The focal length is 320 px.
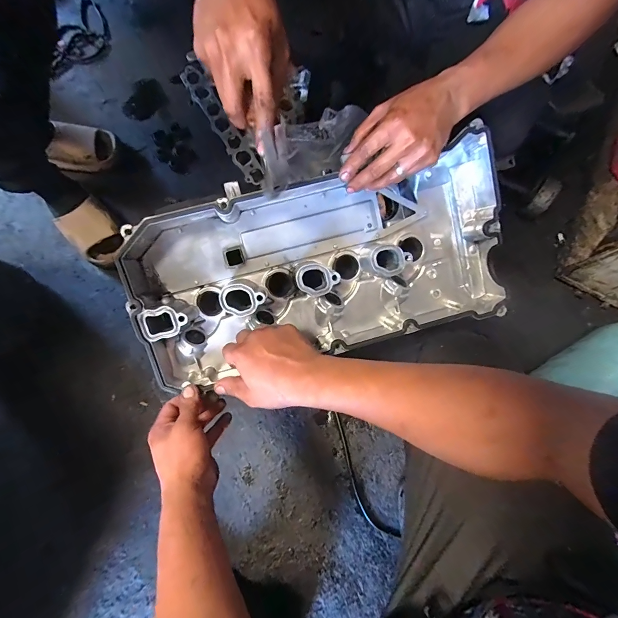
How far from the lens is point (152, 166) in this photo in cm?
80.7

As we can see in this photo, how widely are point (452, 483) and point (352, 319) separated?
0.759 feet

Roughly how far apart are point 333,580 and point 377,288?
23.01 inches

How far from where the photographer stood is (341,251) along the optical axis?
46.4cm

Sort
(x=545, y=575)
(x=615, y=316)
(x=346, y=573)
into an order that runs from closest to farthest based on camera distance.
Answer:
(x=545, y=575) → (x=346, y=573) → (x=615, y=316)

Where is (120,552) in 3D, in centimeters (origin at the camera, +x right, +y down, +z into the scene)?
(-37.5, 48.4, 63.0)

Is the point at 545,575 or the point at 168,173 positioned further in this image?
the point at 168,173

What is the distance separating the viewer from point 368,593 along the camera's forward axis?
61.7cm

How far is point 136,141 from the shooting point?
31.65 inches

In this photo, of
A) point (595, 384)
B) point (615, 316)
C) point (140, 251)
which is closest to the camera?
point (140, 251)

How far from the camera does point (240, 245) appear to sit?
1.439 ft

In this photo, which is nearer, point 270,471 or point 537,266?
point 270,471

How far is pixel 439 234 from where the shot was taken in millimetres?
484

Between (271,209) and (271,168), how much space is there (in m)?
0.136

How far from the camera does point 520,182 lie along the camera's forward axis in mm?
757

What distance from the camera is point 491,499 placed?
13.21 inches

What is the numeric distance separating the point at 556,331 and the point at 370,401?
0.673 m

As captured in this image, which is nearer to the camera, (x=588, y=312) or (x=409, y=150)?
(x=409, y=150)

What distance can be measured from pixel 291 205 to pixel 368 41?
0.433 meters

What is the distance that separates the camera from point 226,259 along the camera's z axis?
0.440 metres

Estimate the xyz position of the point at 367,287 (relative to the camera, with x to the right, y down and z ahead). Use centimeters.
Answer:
(8.5, -3.1, 46.0)

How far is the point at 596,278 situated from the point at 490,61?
56.7 cm

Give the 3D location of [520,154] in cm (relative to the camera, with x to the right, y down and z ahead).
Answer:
(48.4, -35.3, 72.3)
